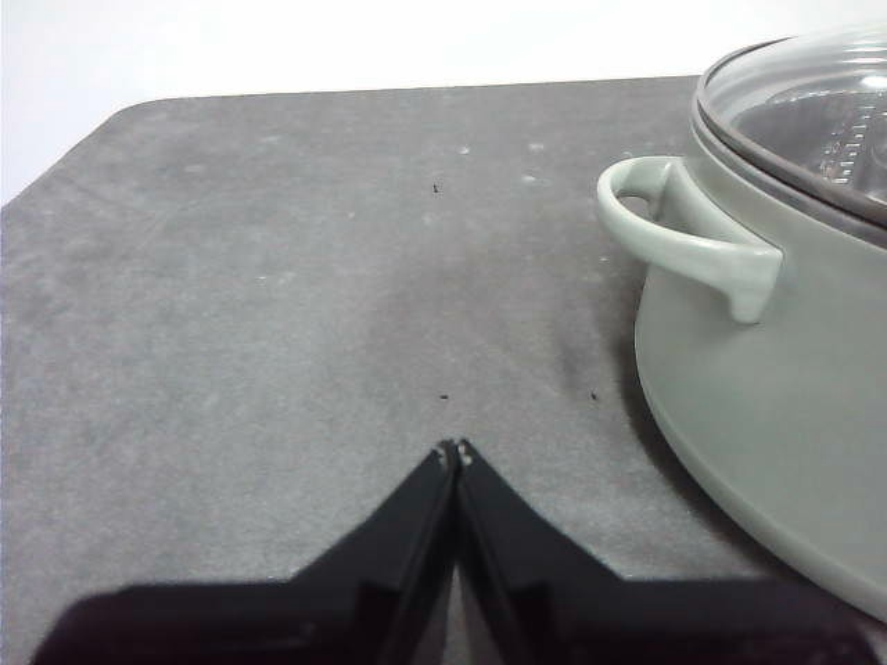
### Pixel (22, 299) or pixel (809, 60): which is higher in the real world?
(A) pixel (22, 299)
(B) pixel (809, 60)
B

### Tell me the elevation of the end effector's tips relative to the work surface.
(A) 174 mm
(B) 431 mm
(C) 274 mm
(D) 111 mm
D

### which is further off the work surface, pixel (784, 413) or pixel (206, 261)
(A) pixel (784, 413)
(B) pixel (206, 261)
A

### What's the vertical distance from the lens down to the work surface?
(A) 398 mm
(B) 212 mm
B

